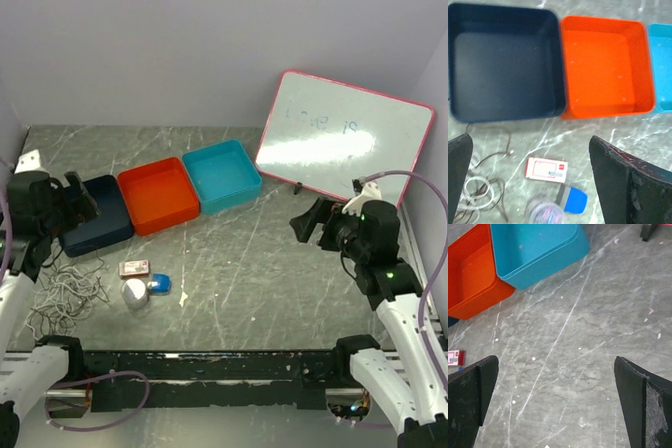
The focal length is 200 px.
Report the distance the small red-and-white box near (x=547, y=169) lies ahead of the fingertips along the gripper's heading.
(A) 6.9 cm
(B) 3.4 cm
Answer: A
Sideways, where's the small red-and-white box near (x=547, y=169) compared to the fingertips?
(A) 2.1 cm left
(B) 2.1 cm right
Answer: B
